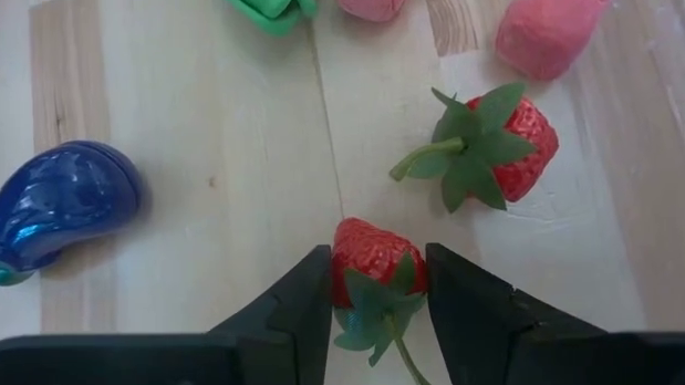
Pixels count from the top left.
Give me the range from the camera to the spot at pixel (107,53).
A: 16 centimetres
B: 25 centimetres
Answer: A
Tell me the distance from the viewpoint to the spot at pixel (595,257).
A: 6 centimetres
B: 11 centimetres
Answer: B
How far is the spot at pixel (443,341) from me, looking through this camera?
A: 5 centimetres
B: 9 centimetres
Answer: B
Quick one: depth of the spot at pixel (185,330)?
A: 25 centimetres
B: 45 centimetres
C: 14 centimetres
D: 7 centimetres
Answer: C
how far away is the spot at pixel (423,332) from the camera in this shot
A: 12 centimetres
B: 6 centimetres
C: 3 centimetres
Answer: A
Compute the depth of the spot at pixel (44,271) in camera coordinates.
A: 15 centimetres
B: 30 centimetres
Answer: A
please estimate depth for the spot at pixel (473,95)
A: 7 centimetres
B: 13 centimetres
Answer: B
